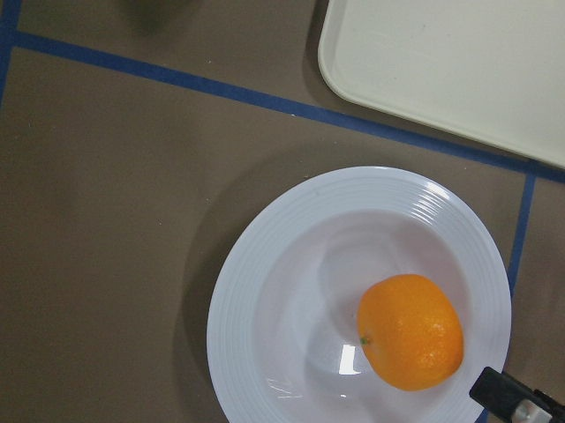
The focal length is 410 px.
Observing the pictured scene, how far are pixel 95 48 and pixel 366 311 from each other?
253 millimetres

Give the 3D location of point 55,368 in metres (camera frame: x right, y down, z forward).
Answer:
(-0.152, 0.104, 0.273)

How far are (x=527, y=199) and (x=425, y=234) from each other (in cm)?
11.9

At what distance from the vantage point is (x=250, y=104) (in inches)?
11.50

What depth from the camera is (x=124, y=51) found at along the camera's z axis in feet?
0.90

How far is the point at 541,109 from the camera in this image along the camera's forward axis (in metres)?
0.34

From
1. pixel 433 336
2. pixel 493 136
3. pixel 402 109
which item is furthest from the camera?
pixel 493 136

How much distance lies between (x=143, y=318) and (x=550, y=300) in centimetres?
33.5

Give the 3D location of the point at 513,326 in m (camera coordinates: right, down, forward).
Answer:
(0.196, 0.096, 0.347)

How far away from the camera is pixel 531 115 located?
33.5 centimetres

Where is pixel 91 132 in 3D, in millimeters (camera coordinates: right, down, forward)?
(-127, -54, 271)

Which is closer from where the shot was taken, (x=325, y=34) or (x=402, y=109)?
(x=325, y=34)

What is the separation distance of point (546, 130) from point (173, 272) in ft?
1.05

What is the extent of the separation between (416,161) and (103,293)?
249 millimetres

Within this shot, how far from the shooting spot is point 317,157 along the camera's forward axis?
305 millimetres

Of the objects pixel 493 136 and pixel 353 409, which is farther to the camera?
pixel 493 136

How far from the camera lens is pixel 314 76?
0.30 meters

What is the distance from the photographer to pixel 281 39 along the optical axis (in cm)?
29.4

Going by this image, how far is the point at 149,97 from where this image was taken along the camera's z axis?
0.28 meters

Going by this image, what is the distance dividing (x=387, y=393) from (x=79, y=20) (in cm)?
34.0

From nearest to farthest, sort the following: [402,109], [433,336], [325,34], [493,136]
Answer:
[433,336] < [325,34] < [402,109] < [493,136]

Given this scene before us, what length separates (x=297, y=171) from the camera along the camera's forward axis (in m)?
0.30
